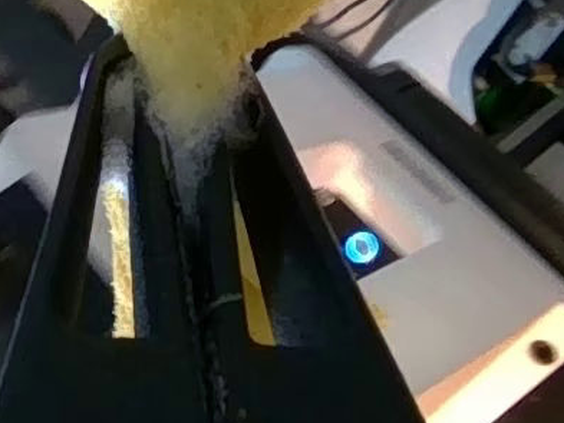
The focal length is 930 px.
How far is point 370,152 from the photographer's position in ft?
1.506

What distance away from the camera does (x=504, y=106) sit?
44.95 inches

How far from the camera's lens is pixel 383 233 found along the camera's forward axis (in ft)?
1.491

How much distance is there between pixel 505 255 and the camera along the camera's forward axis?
0.453 metres

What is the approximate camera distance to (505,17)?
1.094 meters

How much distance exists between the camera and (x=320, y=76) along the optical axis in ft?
1.595

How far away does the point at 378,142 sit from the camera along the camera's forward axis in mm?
465

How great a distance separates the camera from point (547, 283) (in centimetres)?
45.2

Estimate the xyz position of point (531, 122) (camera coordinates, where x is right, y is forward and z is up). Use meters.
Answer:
(0.243, 0.999, 0.092)

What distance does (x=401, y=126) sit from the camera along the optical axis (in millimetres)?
489
